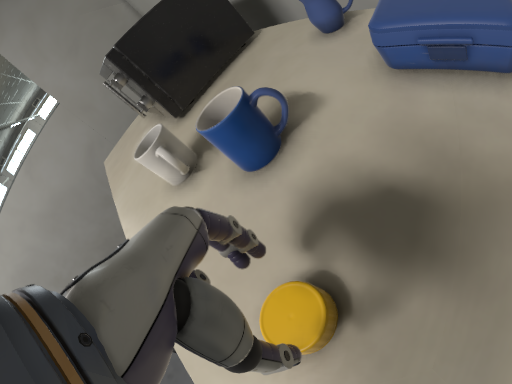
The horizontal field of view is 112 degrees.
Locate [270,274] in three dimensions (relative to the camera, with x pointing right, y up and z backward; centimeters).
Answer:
(1.5, -8.6, -26.2)

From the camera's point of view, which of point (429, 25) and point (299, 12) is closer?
point (429, 25)

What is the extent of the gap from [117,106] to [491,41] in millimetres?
1852

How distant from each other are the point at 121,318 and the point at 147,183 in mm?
564

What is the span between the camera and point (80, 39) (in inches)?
47.46

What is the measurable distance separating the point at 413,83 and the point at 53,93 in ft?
6.03

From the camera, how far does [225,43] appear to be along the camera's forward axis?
646 millimetres

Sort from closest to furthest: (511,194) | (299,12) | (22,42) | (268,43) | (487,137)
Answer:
1. (511,194)
2. (487,137)
3. (268,43)
4. (299,12)
5. (22,42)

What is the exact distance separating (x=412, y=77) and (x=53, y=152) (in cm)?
188.3

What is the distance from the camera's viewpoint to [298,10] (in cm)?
73.0

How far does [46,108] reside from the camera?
13.67 metres

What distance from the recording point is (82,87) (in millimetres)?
1336

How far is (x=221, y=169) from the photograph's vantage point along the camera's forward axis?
0.42m

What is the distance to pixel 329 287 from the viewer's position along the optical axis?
21.7cm

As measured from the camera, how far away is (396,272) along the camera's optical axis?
0.616 ft

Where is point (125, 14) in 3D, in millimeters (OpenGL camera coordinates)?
(-872, 1186, -1309)

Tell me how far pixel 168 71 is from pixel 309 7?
1.227ft

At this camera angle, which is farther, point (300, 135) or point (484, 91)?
point (300, 135)

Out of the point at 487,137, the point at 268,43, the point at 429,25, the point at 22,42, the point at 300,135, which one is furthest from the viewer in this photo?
the point at 22,42

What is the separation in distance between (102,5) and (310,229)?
189.1 cm

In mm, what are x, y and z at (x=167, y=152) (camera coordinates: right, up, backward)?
(-140, 63, -395)

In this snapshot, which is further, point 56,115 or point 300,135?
point 56,115

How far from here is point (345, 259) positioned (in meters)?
0.22
